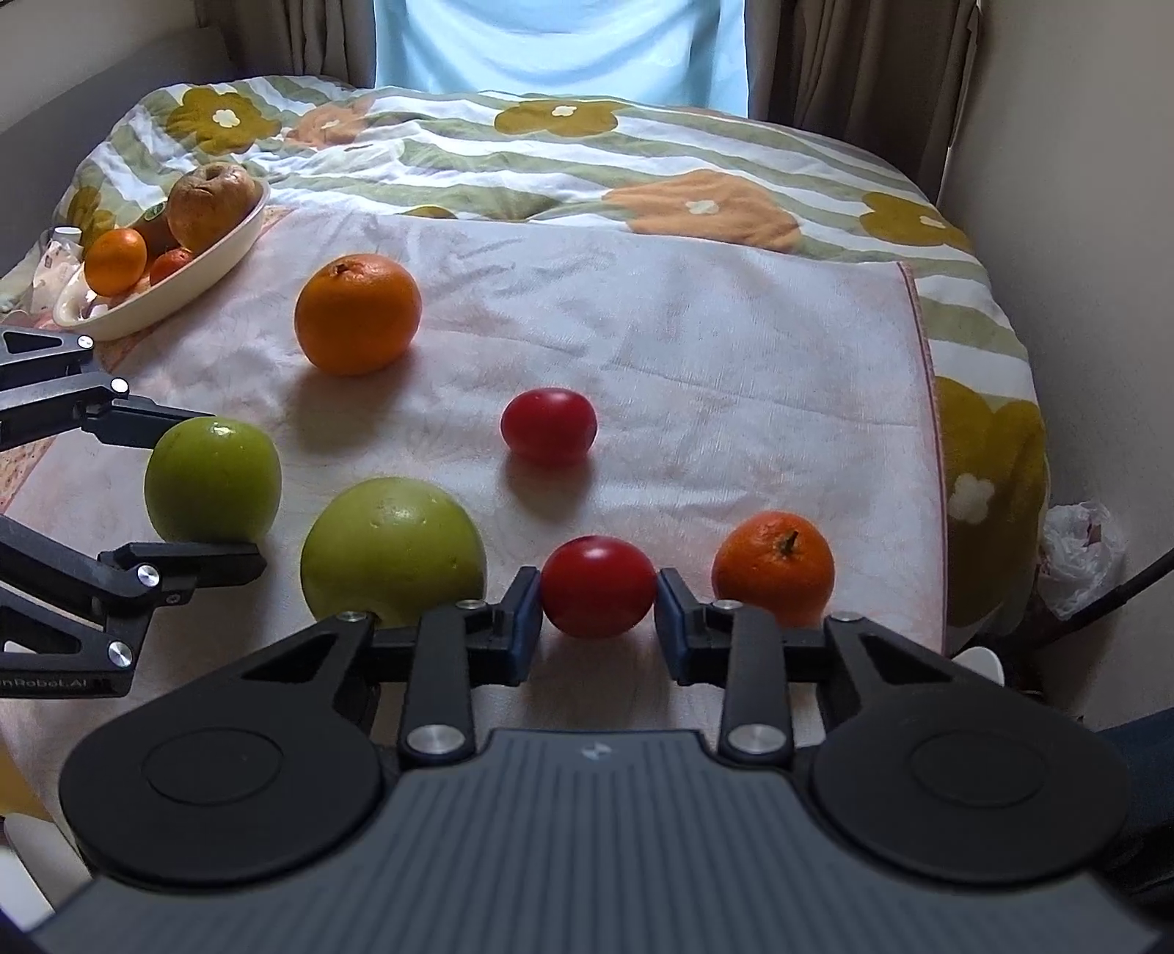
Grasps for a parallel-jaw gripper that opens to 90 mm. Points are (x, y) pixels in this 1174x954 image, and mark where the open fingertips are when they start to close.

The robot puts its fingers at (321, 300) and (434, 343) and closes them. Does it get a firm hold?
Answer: Yes

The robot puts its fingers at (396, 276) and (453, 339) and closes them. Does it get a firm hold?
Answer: No

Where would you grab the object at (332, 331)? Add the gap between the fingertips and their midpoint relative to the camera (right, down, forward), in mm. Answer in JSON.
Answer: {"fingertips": [[288, 342], [434, 299]], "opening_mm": 75, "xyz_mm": [-112, -64, 238]}

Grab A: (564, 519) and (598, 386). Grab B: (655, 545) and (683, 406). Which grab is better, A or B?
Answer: A

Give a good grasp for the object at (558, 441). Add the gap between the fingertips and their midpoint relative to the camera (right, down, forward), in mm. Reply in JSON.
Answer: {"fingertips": [[495, 414], [597, 474]], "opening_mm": 49, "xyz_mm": [-19, -4, 206]}

